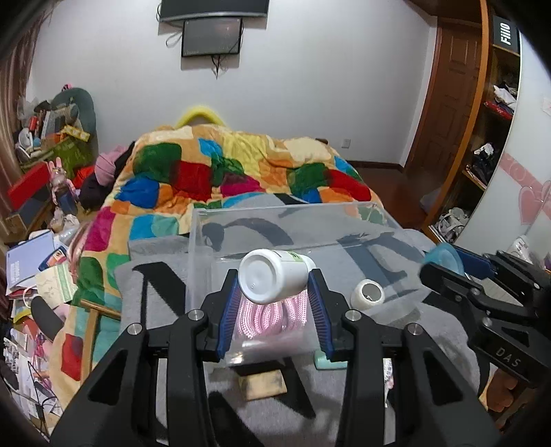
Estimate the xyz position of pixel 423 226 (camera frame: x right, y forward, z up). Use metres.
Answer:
(1.087, 1.292, -0.031)

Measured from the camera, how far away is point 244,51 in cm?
111.1

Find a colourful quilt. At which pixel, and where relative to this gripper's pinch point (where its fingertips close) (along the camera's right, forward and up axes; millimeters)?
(241, 172), offset (-122, 594, 211)

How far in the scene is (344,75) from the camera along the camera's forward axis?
137.8 cm

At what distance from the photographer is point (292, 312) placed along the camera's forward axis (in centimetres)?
19.4

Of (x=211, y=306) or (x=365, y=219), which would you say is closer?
(x=211, y=306)

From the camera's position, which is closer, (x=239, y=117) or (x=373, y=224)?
(x=373, y=224)

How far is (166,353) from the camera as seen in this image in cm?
6.1

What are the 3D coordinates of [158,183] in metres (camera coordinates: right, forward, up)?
(-0.338, 0.536, 0.113)

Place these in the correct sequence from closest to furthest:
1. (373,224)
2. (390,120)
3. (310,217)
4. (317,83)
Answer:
(310,217) < (373,224) < (317,83) < (390,120)

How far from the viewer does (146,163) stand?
20.53 inches

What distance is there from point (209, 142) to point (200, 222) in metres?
0.546

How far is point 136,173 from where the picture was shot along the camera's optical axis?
1.715 ft

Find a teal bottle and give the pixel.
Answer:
(329,363)

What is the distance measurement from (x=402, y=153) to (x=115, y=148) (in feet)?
8.759

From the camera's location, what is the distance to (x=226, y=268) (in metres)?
0.259

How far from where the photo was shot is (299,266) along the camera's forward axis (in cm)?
11.0

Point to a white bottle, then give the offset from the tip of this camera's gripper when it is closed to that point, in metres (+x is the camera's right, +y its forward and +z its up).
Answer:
(272, 280), offset (-0.001, -0.036, 0.008)

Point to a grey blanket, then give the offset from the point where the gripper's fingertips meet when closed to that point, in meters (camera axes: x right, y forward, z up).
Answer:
(155, 295), offset (-0.142, 0.079, -0.052)

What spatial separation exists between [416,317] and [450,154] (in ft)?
6.682

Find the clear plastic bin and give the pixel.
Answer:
(220, 223)

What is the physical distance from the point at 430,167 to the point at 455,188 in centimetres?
80.8

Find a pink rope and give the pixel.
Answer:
(276, 316)
